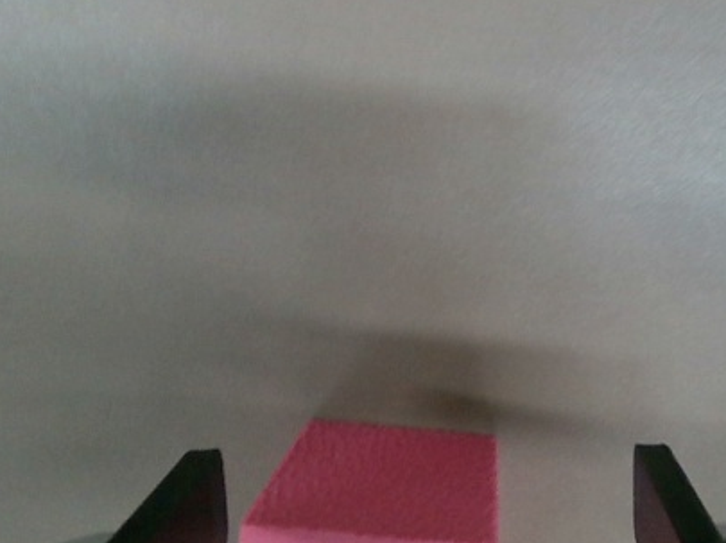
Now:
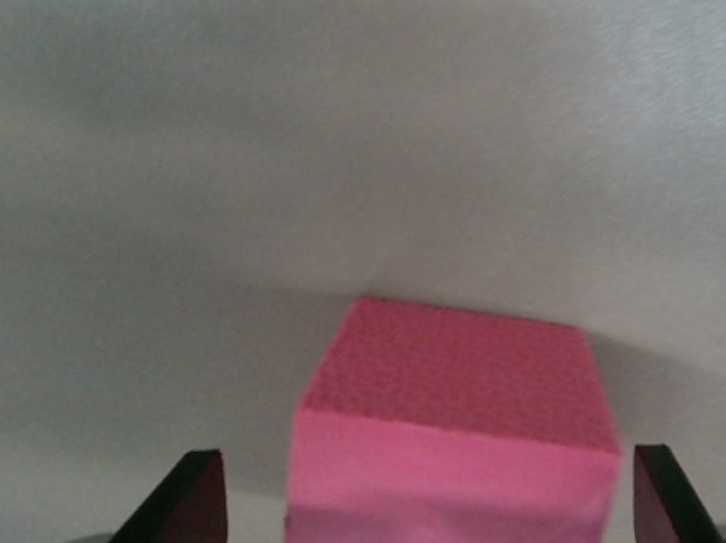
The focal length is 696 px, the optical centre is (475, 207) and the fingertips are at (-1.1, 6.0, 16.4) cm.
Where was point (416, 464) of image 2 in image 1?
out of view
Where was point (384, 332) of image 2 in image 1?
[325, 452]
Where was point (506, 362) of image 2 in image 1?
[422, 473]
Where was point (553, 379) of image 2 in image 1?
[458, 485]
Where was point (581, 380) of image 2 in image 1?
[483, 484]
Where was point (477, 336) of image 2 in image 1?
[403, 450]
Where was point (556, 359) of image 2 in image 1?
[465, 467]
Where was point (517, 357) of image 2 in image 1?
[432, 468]
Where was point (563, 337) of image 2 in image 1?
[478, 447]
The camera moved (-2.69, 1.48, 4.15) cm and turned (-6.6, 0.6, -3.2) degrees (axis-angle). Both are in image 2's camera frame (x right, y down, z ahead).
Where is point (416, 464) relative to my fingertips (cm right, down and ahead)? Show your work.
In image 1: out of view, so can't triangulate
Depth: about 12.5 cm
Right of the camera = (x - centre x) * depth / focal length = (416 - 475) * 12.5 / 696 = -1.1 cm
Down from the camera = (y - centre y) * depth / focal length = (464 - 207) * 12.5 / 696 = 4.6 cm
From the fingertips = (right, down, depth) - fingertips = (-1.1, 4.6, 12.5) - (-1.1, 6.0, 16.4) = (0.0, -1.4, -3.9) cm
Between the fingers? maybe
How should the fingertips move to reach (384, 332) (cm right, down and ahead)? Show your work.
In image 1: (325, 452)
Lens distortion: small
Corrected for the turn = (325, 452) rotated by (6.6, -0.6, 3.2) degrees = (311, 357)
Parallax in x = 311 - 384 = -73 px
Pixels from centre = 311 - 475 = -164 px
Depth = (focal length * move right - pixels from centre * move ahead) / parallax = (696 * (-2.69) - (-164) * 4.15) / (-73) = (-1872.24 - (-680.6)) / (-73) = -1191.64 / (-73) = 16.3 cm
Right of the camera = (x - centre x) * depth / focal length = (384 - 475) * 16.3 / 696 = -2.1 cm
Down from the camera = (y - centre y) * depth / focal length = (332 - 207) * 16.3 / 696 = 2.9 cm
From the fingertips = (right, down, depth) - fingertips = (-2.1, 2.9, 16.3) - (-1.1, 6.0, 16.4) = (-1.0, -3.1, -0.1) cm
Between the fingers? no
